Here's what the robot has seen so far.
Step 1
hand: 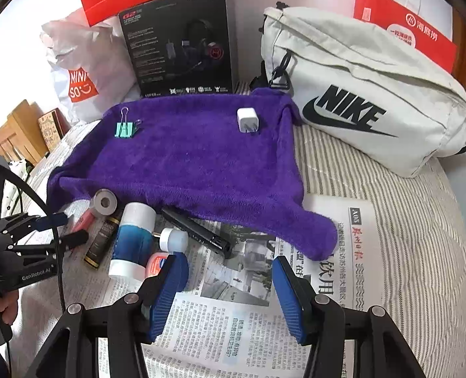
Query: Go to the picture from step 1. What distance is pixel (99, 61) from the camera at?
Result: 27.2 centimetres
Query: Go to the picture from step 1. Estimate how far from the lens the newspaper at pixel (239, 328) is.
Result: 13.6 centimetres
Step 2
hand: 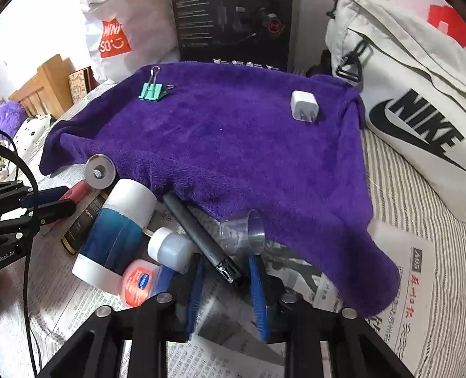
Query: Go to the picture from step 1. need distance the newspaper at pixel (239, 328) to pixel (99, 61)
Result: 47.6 centimetres
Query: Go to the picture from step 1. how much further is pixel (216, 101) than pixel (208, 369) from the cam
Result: 20.4 centimetres
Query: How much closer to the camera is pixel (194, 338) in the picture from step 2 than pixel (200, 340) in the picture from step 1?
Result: 3.5 centimetres
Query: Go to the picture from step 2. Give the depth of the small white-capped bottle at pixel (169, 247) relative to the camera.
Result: 11.0 centimetres
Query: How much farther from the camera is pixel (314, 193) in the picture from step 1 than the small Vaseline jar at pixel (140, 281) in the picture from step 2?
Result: 12.2 centimetres
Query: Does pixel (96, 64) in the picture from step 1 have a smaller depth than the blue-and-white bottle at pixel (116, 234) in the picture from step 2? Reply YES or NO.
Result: NO
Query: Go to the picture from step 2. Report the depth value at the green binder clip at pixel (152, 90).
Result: 25.5 centimetres
